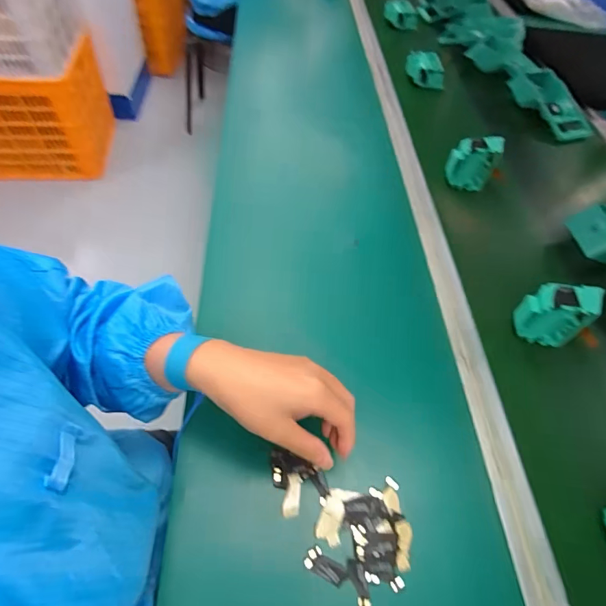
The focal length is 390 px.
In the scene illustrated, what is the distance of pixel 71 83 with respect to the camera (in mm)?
1469

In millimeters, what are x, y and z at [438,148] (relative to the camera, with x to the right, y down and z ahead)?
(346, -395, 1008)

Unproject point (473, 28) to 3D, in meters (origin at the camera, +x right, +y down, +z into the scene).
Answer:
(0.439, -0.708, 1.018)

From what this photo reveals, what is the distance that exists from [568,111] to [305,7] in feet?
3.033

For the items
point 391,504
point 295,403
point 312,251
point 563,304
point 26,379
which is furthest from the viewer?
point 312,251

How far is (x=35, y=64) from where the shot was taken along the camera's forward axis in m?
1.279

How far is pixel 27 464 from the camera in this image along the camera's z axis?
0.224m

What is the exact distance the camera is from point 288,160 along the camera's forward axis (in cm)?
184.5

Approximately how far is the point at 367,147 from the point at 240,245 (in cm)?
85.6

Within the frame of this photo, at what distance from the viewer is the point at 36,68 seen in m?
1.287

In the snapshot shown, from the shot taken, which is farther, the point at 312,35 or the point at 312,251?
the point at 312,251

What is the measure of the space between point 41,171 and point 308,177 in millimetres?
1100

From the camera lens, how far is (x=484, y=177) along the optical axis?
2.069ft

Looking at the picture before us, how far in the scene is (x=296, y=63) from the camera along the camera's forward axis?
150.9 centimetres

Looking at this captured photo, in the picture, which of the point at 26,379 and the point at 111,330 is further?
the point at 111,330

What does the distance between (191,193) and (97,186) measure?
1.659 feet

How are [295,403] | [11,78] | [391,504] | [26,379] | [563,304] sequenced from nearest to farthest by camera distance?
[26,379] → [295,403] → [391,504] → [563,304] → [11,78]

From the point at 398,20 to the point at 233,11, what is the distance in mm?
751

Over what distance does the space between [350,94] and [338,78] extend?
7.0cm

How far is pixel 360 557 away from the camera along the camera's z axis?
334 millimetres

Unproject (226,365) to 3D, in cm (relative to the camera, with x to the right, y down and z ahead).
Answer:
(-6.2, 5.0, 32.1)

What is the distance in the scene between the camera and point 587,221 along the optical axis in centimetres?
57.4

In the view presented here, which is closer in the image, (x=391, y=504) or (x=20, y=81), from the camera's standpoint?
(x=391, y=504)
